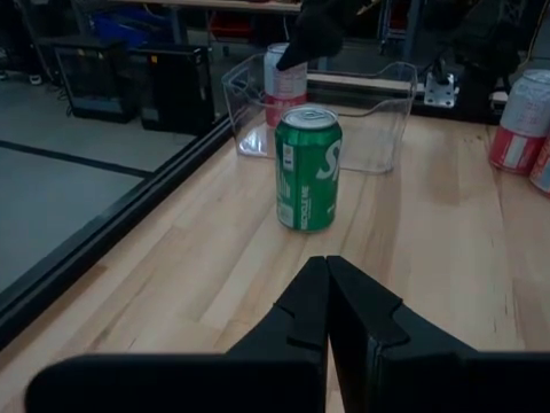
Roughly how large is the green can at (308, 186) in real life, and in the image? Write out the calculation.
Physical span ≈ 12.7 cm
Edges: (308, 106), (308, 231)
Span in the image = 231 - 106 = 125 px
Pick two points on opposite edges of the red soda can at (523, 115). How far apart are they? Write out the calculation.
Physical span ≈ 5.6 cm
Edges: (506, 107), (549, 129)
Span in the image = sqrt((549 - 506)^2 + (129 - 107)^2) = 48 px
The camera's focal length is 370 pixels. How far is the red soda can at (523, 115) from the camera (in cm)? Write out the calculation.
Depth = focal length * physical span / span in the image = 370 * 5.6 / 48 = 43.2 cm
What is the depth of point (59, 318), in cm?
31.4
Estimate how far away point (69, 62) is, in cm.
266.4
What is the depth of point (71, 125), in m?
2.73
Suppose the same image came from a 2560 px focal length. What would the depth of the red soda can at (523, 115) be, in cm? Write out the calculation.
Depth = focal length * physical span / span in the image = 2560 * 5.6 / 48 = 298.7 cm
